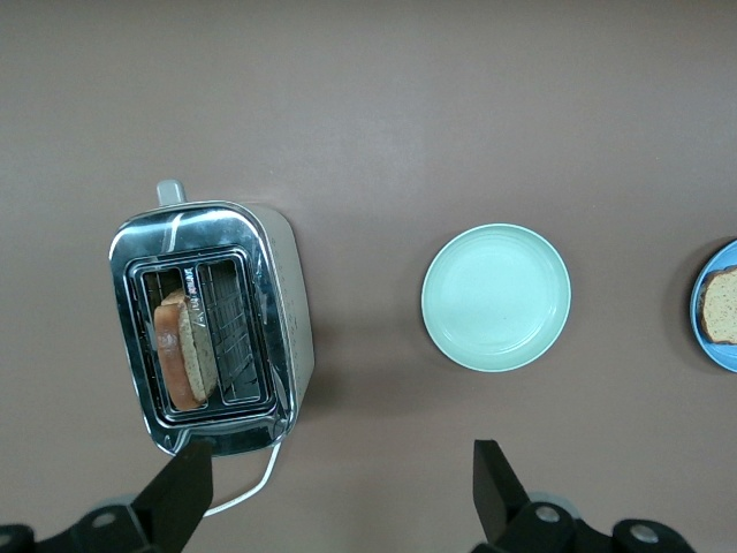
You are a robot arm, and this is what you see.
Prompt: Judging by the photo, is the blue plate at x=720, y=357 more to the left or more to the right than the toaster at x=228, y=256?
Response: right

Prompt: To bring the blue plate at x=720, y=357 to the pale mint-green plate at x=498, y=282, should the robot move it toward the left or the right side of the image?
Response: left

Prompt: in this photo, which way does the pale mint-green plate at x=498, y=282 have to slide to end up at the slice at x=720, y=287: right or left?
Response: right

